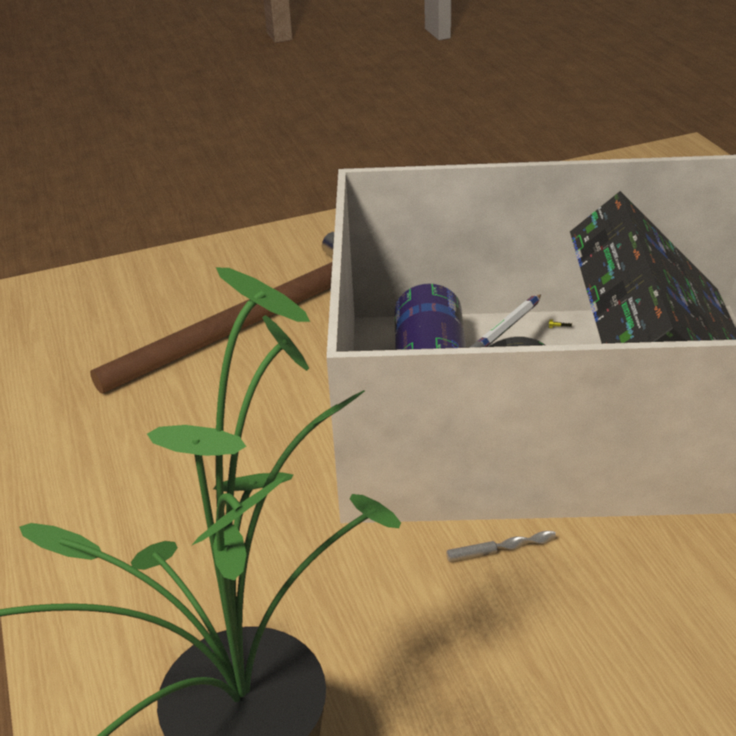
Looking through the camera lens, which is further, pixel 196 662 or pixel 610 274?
pixel 610 274

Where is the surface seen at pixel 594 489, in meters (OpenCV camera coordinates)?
(0.181, 0.097, 0.851)

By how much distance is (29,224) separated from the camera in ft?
9.082

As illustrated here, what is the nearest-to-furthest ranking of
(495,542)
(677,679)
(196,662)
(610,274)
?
1. (196,662)
2. (677,679)
3. (495,542)
4. (610,274)

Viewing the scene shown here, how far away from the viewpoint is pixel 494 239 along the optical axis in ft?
3.445

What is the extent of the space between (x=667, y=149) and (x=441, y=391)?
2.462 ft

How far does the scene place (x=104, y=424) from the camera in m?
0.991

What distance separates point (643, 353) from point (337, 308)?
0.232 meters

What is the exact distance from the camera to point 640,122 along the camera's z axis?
309.6 cm

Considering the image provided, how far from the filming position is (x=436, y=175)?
3.308 ft

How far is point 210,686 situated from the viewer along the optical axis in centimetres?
64.4

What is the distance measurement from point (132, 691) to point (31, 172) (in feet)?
8.240

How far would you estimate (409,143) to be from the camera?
3.053 meters

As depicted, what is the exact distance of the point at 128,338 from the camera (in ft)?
3.609

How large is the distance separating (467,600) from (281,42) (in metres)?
3.242

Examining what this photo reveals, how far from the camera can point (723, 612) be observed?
78.6cm

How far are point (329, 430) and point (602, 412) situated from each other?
271 mm

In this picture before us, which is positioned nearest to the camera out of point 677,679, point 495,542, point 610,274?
point 677,679

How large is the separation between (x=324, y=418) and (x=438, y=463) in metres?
0.291

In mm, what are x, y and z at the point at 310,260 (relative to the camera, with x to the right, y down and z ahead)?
(-65, -122, 1209)

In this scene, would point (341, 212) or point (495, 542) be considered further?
point (341, 212)

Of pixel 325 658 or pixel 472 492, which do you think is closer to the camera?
pixel 325 658

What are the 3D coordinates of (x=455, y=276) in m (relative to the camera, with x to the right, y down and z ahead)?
(0.089, -0.093, 1.076)
